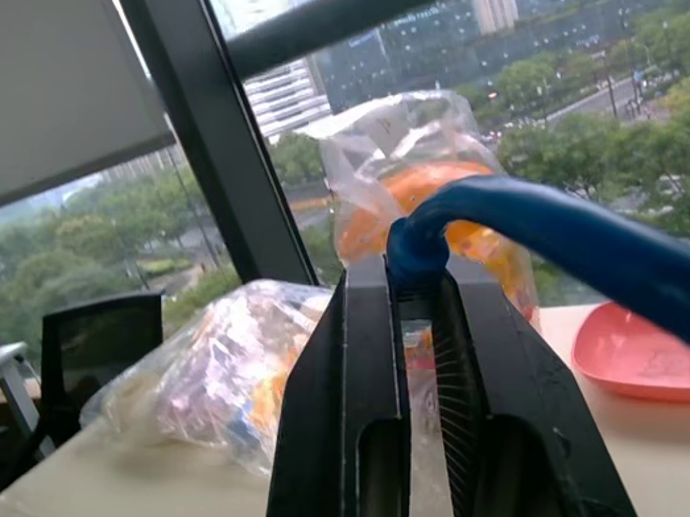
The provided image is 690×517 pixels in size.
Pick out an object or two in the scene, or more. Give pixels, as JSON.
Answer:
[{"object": "thin bright blue Ethernet cable", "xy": [585, 251]}]

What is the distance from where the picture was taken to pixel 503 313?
76mm

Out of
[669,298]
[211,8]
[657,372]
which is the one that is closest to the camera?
[669,298]

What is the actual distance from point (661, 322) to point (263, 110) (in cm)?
123.0

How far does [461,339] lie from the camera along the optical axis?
0.072 metres

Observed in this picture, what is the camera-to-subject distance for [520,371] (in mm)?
66

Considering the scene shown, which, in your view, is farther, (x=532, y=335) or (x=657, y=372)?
(x=657, y=372)

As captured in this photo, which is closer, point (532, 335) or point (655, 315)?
point (655, 315)

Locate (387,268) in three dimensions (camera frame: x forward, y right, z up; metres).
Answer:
(0.090, 0.007, -0.002)

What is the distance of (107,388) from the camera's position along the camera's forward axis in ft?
2.221

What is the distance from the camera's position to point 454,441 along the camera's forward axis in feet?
0.237

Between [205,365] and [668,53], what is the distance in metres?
0.841

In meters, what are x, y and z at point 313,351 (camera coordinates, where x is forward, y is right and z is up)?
(0.072, -0.004, -0.013)

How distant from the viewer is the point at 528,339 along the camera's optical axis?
0.235ft

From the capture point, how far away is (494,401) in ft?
0.205

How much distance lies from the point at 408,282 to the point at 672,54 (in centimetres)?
94.2

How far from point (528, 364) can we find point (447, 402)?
15 millimetres

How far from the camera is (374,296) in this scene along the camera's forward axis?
8.1cm
